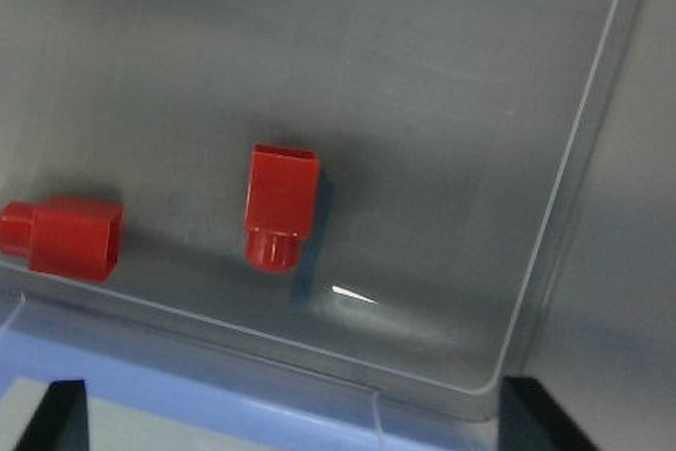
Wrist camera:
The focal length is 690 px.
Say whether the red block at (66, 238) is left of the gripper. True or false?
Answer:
True
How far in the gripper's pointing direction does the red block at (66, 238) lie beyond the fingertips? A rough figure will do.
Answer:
The along-axis distance from the fingertips to the red block at (66, 238) works out to 0.17 meters.
